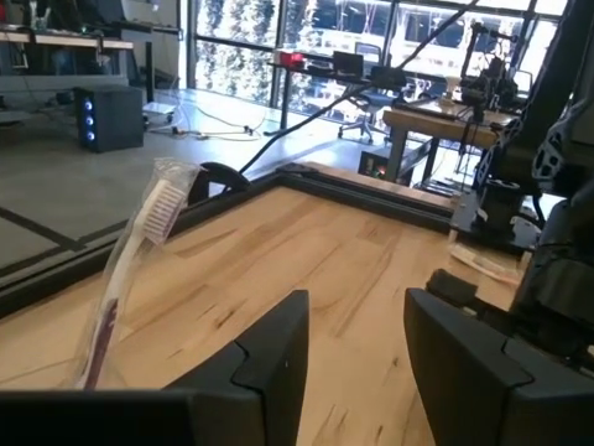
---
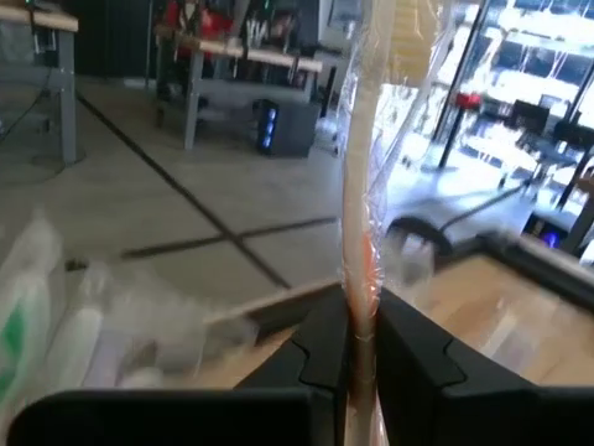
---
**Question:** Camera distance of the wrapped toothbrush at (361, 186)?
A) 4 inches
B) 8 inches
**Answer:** A

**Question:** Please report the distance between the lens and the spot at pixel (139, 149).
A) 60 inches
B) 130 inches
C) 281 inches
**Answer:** B

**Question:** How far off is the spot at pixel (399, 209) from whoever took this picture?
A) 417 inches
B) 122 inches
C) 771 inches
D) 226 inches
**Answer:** B

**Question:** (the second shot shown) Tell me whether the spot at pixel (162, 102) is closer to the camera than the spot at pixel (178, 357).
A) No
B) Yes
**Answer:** A

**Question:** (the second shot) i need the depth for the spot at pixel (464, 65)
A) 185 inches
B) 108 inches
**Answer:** A

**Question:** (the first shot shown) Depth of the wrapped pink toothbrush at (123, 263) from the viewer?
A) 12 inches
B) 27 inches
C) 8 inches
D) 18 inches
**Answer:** C

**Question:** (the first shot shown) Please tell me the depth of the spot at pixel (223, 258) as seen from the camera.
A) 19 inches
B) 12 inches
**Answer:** A

